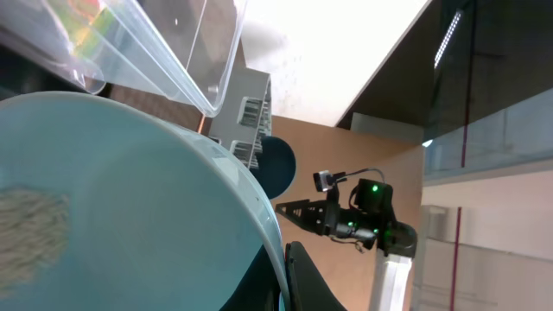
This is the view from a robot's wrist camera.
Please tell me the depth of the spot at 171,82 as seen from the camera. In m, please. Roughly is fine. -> Maybe 0.16 meters.
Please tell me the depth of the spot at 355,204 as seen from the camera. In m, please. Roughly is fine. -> Maybe 0.60 meters.
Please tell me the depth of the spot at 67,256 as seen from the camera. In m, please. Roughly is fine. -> Maybe 0.12 meters.
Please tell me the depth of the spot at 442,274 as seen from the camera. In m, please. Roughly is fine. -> Maybe 2.61 meters.
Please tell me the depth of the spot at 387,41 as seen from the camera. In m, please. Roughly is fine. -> Maybe 0.61 meters.
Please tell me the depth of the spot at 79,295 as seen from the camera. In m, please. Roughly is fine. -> Maybe 0.12 meters.
